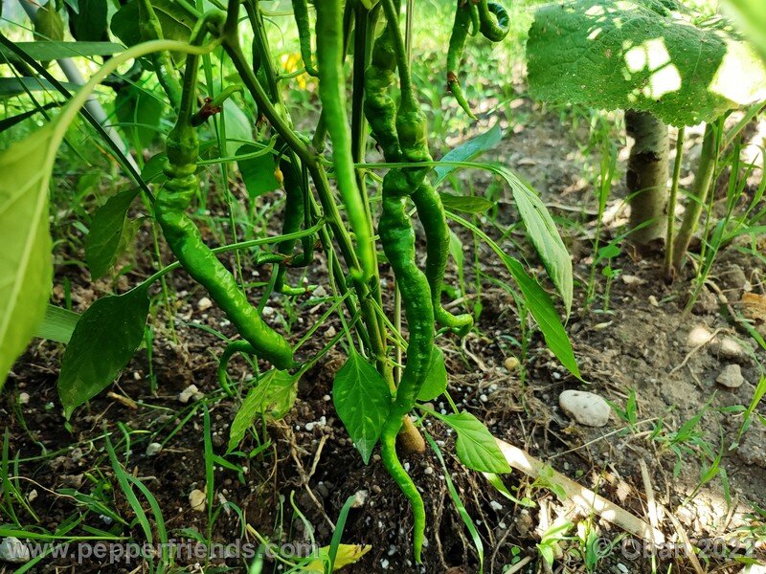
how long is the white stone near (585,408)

About 0.039 m

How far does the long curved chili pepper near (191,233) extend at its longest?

About 0.169 m

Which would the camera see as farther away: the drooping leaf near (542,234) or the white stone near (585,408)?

The white stone

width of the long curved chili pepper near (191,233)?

About 0.017 m

